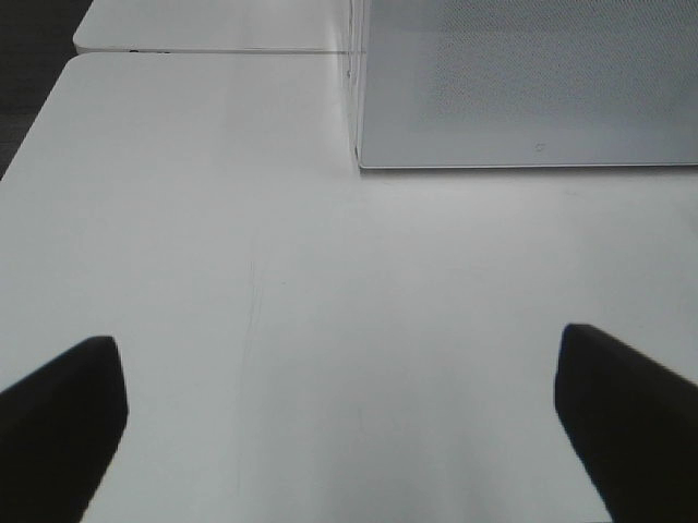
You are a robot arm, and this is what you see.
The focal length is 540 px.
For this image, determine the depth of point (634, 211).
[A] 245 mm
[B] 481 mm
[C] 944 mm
[B] 481 mm
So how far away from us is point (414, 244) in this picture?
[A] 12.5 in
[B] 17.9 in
[B] 17.9 in
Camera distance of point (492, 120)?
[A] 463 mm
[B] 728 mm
[A] 463 mm
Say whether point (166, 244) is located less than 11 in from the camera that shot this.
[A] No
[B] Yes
[A] No
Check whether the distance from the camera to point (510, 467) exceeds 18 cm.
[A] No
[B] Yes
[B] Yes
